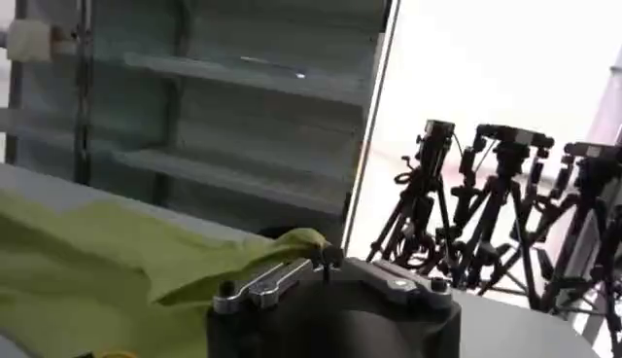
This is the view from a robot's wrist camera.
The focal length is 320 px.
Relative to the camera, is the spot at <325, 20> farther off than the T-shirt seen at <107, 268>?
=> yes
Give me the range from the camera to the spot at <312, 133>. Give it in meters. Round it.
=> about 1.40 m
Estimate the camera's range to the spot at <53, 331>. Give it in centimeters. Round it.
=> about 28 cm
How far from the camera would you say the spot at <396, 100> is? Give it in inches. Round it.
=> about 57 in
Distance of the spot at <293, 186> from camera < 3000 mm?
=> yes
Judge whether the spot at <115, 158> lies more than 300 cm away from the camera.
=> no
